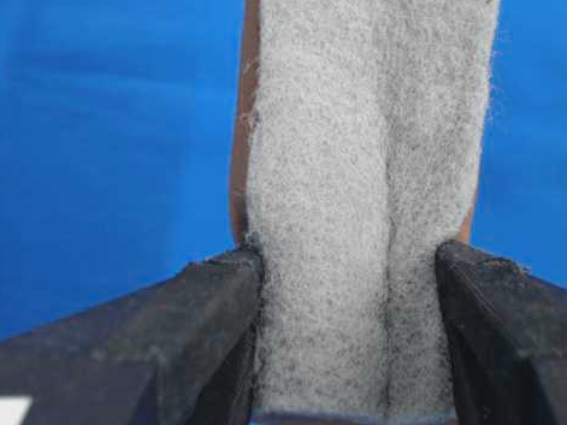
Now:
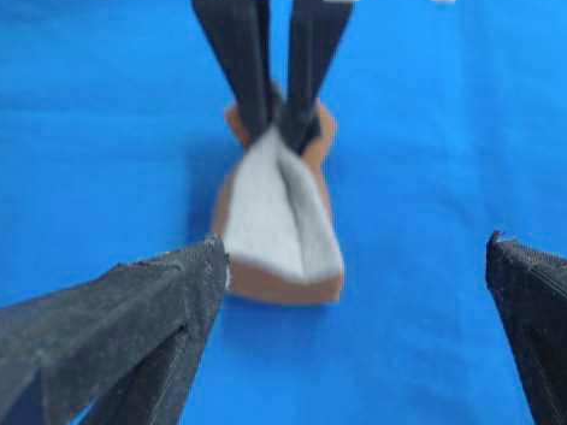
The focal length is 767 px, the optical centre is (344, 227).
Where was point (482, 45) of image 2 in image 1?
out of view
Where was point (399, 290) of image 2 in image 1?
hidden
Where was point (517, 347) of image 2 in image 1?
on the gripper
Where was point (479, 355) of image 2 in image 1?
out of view
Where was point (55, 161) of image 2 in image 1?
[139, 157]
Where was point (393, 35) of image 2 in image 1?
out of view
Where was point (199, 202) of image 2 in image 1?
hidden
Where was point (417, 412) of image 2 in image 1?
out of view
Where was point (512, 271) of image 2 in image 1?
on the gripper
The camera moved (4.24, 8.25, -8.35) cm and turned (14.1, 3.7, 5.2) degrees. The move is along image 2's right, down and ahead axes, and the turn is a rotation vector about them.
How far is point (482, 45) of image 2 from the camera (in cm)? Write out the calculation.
In image 1: out of view, so can't triangulate
Depth: about 40.9 cm
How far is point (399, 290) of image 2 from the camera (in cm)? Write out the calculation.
In image 1: hidden, so can't triangulate
Depth: about 33.2 cm
